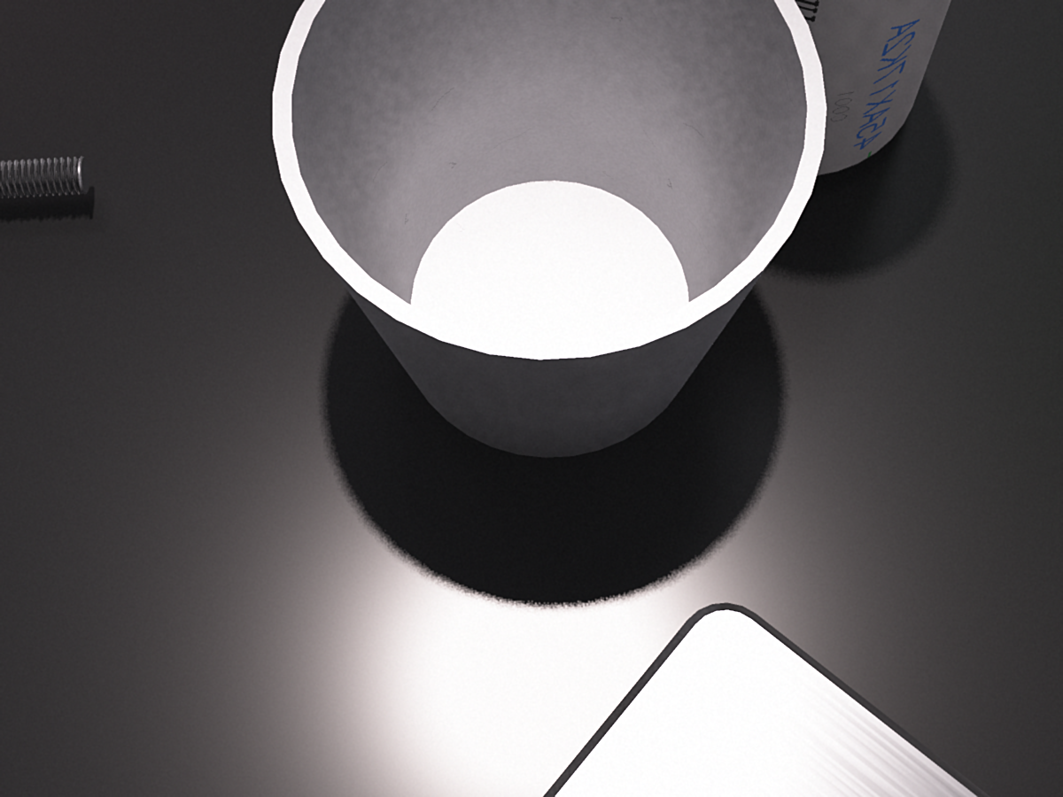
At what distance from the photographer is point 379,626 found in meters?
0.361

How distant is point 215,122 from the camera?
0.399 meters

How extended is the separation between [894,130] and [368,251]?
0.116 metres

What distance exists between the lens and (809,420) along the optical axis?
1.228ft

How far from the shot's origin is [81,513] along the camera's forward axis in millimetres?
370

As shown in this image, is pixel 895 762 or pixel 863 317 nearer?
pixel 895 762

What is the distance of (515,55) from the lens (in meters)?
0.353

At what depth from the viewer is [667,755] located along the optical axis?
1.115 feet

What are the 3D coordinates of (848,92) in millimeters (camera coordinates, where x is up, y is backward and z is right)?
(58, -356, 60)

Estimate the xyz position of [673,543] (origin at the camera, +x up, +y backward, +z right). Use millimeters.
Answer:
(-28, -366, 28)

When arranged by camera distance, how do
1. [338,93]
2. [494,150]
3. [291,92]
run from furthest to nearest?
1. [494,150]
2. [338,93]
3. [291,92]

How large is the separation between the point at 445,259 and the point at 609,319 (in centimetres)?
3.6

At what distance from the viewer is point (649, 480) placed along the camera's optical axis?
1.215ft

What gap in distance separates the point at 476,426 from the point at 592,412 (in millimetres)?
33

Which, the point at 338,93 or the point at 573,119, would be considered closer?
the point at 338,93

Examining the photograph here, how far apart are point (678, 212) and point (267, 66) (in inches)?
3.83

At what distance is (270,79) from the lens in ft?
1.321
